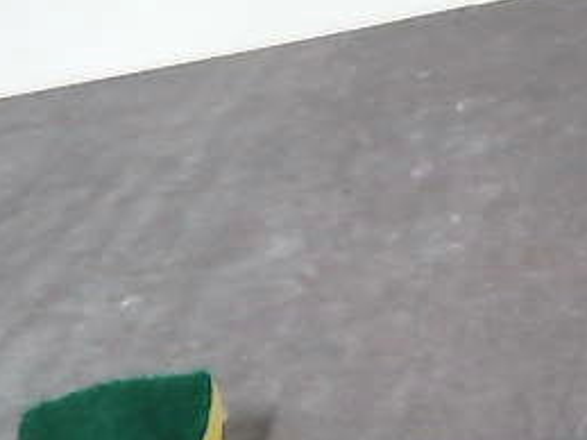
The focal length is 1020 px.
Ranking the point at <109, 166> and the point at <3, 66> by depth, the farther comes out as the point at <3, 66>.
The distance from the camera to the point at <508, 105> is 57.9 centimeters.
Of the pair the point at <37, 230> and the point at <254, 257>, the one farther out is the point at <37, 230>.
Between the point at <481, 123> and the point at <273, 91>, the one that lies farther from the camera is the point at <273, 91>.
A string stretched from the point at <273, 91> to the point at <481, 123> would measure 19.5 centimeters.
